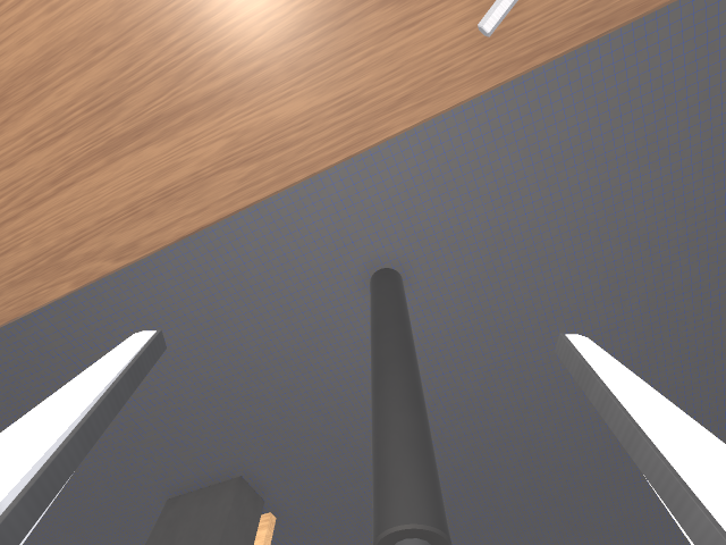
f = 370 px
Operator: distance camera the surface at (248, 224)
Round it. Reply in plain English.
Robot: Its depth is about 93 centimeters.
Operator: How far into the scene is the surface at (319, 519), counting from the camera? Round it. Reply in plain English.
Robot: About 148 centimeters from the camera.
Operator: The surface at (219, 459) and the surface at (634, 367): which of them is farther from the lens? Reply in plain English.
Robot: I'd go with the surface at (219, 459).
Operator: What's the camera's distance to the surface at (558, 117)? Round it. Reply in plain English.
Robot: Estimated at 81 centimeters.
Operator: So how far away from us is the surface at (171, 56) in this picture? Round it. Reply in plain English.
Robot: Estimated at 22 centimeters.
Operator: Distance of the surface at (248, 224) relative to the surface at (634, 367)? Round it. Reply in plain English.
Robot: Around 121 centimeters, point to point.
